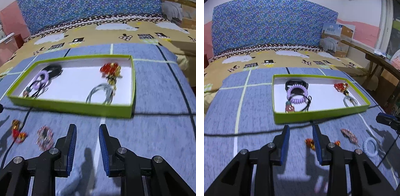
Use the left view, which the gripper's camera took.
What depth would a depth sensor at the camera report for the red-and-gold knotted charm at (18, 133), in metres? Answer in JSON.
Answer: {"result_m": 0.179}
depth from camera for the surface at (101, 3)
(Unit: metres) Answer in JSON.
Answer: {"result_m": 1.003}
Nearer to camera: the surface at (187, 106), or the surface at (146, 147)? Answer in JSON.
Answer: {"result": "surface at (146, 147)"}
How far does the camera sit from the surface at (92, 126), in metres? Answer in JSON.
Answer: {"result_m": 0.181}
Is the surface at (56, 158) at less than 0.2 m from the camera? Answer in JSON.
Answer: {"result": true}
